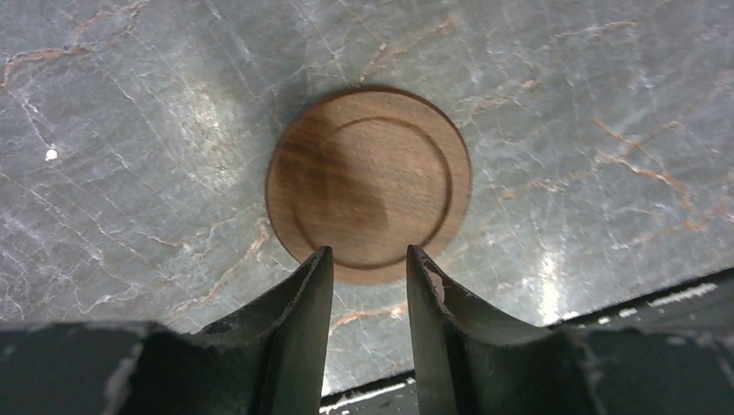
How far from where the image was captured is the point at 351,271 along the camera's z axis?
0.17 meters

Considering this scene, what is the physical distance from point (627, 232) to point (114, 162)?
250mm

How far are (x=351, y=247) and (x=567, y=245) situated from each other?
0.12m

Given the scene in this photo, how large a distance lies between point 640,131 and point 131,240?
0.783 feet

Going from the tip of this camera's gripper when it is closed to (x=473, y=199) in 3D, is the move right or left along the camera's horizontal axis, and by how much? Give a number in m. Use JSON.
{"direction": "right", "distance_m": 0.050}

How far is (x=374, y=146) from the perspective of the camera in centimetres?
15.4

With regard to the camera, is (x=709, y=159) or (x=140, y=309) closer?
(x=140, y=309)

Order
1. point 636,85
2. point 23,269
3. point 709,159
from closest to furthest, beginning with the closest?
point 23,269
point 636,85
point 709,159

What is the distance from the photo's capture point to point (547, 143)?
0.17 meters

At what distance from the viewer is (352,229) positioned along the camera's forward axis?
165 mm

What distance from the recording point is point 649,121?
0.592 feet

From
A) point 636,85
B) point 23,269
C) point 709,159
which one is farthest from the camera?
point 709,159

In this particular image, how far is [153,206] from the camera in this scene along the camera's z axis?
0.15m

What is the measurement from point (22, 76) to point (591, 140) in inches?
9.09

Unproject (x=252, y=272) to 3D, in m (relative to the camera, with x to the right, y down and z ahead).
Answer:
(-0.055, 0.029, 0.171)

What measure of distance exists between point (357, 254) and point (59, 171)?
12.1cm

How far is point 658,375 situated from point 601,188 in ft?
0.61

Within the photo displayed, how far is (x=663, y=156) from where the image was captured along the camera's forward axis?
7.48 inches

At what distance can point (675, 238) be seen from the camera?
0.700 feet

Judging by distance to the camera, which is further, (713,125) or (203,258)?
(713,125)

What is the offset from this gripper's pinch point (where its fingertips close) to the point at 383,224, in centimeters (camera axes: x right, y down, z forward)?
(0.7, -1.2, 1.9)

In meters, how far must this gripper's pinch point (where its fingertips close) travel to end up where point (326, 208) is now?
0.03

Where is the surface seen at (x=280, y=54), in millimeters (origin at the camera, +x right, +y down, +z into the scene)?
(-34, -58, 139)

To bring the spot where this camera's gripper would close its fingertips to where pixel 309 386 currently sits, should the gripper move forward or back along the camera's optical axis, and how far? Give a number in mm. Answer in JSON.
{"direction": "back", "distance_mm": 56}

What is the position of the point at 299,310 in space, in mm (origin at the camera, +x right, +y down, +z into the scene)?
(-17, 23, 86)

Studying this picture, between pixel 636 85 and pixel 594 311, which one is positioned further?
pixel 594 311

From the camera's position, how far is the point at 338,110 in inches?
5.64
